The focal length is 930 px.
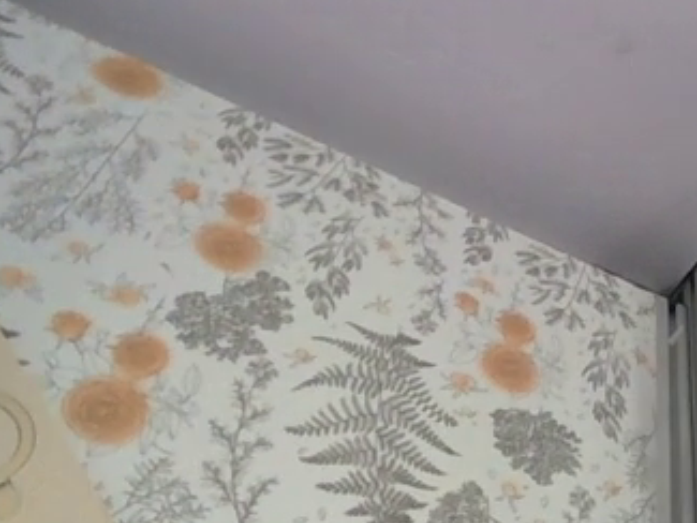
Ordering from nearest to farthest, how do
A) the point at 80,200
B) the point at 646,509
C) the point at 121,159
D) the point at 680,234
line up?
the point at 646,509, the point at 80,200, the point at 121,159, the point at 680,234

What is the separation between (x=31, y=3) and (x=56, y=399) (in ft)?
1.348

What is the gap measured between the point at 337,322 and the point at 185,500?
0.158 metres

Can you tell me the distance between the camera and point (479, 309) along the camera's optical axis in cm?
64.0

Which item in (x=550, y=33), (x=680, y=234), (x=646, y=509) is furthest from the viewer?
(x=680, y=234)

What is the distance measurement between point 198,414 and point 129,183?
0.181m

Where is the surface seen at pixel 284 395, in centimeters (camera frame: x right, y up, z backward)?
(-3.4, -7.5, -53.5)

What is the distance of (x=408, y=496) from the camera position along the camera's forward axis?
51.1 cm

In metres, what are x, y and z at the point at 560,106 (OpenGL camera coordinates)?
(0.168, 0.122, -0.715)

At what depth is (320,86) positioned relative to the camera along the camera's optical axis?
2.493 ft

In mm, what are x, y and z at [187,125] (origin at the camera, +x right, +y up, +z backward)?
(-109, 96, -681)

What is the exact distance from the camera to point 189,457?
489 mm

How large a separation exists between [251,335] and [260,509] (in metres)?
0.114

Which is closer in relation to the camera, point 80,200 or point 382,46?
point 80,200

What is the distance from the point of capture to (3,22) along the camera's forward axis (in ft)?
2.288

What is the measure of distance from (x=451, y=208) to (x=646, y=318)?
0.174 metres

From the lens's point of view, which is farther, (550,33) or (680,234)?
(680,234)

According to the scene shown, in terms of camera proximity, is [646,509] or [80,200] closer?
[646,509]

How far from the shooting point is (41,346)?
20.16 inches

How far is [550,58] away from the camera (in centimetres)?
69.5

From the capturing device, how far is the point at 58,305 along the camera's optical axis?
53.3cm

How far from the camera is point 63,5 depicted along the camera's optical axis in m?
0.776

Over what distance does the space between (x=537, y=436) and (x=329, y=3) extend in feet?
1.189
